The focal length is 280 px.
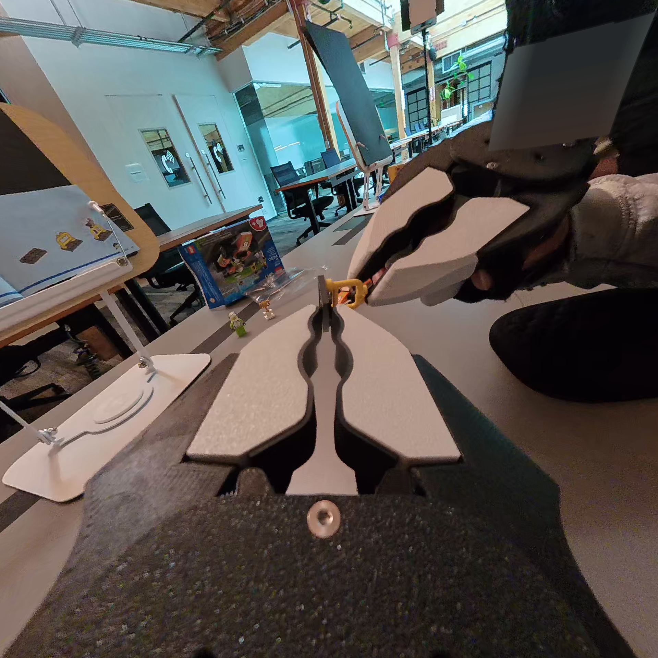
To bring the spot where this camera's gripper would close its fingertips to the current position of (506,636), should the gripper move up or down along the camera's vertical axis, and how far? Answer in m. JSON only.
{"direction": "down", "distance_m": 0.051}

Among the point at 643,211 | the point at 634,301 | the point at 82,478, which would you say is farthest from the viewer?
the point at 82,478

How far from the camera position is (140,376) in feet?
1.428

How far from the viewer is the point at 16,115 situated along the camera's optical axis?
0.331 metres

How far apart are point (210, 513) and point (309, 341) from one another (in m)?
0.061

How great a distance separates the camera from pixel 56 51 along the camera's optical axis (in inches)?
129.31

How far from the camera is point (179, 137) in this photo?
14.903 feet

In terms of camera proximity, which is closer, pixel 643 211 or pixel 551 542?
pixel 551 542

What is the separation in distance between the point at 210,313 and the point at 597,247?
24.03 inches

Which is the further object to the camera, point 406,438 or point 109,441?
point 109,441

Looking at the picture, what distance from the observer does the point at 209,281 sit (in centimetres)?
57.3

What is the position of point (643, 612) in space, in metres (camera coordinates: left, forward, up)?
(-0.146, 0.128, -0.132)

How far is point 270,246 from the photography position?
0.624 metres

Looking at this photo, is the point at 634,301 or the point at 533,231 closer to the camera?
the point at 533,231

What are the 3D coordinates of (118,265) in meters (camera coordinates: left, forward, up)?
(0.260, 0.340, 0.079)

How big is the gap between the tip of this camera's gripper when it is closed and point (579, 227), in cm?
18.5

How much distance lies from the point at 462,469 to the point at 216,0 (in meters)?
6.817

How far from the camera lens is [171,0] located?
3715mm

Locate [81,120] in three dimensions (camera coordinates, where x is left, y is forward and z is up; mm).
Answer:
(3158, 3525, 2667)

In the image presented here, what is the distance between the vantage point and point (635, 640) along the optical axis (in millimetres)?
123

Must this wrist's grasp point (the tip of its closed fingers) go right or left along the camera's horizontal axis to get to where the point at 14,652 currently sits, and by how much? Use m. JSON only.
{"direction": "left", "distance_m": 0.042}

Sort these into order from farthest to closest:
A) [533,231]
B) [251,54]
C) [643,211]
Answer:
[251,54]
[643,211]
[533,231]

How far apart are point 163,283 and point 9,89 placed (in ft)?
12.137

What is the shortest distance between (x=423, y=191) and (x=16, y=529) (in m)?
0.453

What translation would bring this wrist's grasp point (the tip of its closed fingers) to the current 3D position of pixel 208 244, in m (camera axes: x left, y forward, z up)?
(0.240, 0.411, 0.161)

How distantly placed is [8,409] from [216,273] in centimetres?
35.9

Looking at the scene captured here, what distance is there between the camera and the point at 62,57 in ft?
10.928
